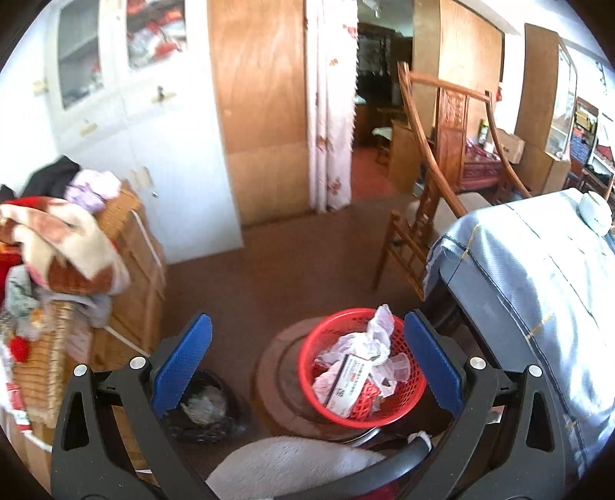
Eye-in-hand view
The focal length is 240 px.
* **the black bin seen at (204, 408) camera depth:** 57 cm
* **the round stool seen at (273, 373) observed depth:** 46 cm
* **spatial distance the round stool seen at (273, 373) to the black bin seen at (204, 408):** 36 cm
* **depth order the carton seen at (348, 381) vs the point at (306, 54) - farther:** The point at (306, 54)
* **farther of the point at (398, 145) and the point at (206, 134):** The point at (398, 145)
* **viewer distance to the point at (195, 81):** 72 cm
